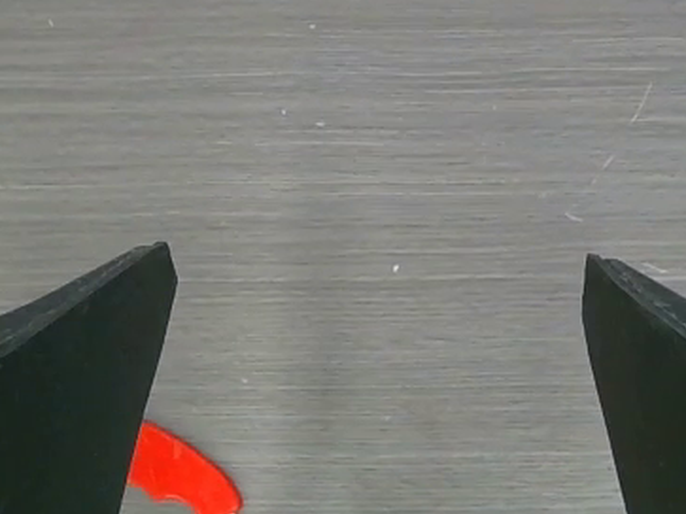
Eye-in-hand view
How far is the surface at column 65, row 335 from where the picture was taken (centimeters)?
10.7 centimeters
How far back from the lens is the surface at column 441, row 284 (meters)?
0.368 meters
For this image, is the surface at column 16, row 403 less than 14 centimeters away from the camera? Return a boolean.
true
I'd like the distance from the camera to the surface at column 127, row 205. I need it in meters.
0.391 meters
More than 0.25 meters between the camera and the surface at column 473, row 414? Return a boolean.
true
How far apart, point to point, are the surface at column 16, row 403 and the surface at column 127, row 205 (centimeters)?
30.9 centimeters
